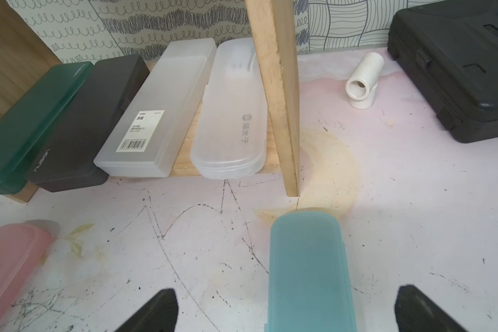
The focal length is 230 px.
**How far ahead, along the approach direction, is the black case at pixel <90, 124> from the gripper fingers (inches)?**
Approx. 7.6in.

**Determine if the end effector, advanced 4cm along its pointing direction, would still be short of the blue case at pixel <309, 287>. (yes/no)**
Yes

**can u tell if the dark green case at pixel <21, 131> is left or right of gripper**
Left.

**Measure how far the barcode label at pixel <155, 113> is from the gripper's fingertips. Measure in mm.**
My estimate: 246mm.

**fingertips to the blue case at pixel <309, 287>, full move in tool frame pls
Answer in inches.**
Move 0.9in right, 4.0in down and 3.3in forward.

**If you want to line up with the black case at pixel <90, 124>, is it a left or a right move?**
Left.

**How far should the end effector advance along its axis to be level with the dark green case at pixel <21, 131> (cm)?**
19.7cm ahead.

